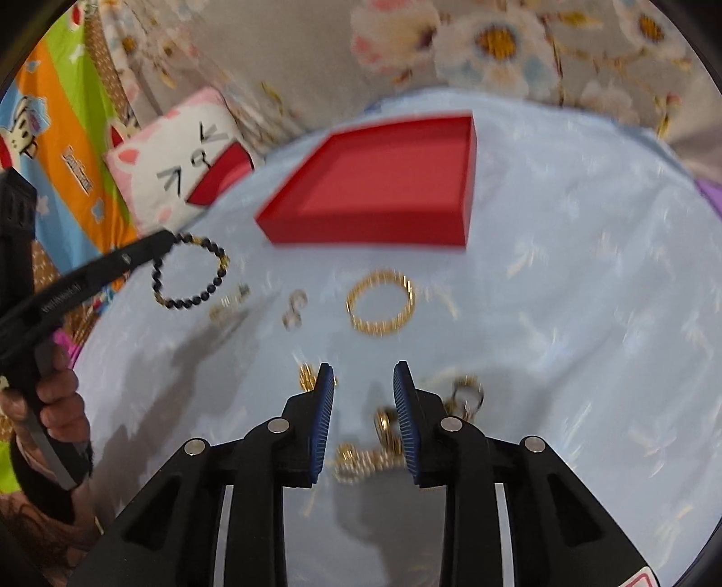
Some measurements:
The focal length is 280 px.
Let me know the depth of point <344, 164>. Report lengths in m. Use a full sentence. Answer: The distance between the lens and point <344, 164> is 0.425 m.
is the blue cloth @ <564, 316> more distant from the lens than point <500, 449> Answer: yes
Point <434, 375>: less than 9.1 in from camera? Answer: yes
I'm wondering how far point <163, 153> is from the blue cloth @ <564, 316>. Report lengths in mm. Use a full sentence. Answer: The estimated distance from point <163, 153> to the blue cloth @ <564, 316> is 756 mm.
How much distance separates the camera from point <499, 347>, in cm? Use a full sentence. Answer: The depth of point <499, 347> is 17.4 cm.
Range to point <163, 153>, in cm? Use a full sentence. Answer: Relative to the camera, point <163, 153> sits at a depth of 44.9 cm.
